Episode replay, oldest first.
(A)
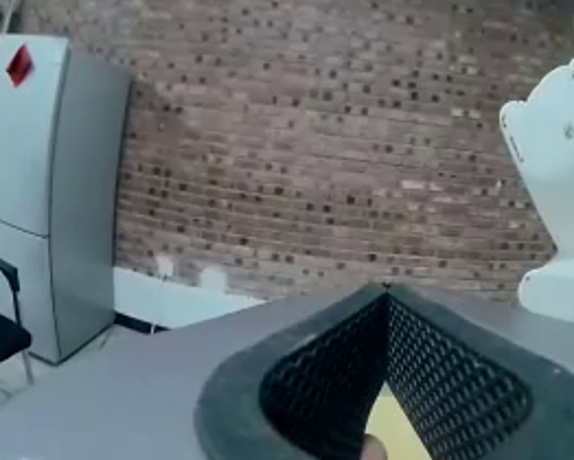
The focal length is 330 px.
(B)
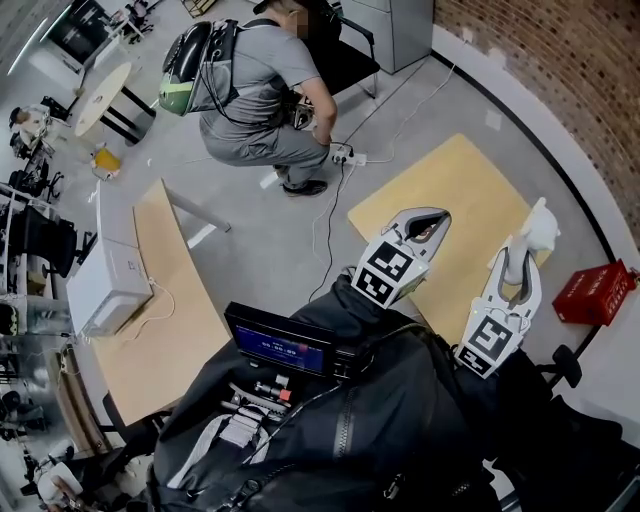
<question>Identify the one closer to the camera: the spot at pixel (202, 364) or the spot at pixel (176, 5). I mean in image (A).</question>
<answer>spot at pixel (202, 364)</answer>
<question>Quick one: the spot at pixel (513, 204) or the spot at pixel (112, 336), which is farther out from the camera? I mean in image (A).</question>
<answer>spot at pixel (112, 336)</answer>
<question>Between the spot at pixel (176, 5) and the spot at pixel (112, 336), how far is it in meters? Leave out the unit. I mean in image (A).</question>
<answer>1.85</answer>
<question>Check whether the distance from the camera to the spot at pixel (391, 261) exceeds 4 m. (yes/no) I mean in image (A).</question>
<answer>No.</answer>
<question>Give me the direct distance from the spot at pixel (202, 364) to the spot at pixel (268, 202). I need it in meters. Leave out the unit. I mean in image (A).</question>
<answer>1.63</answer>
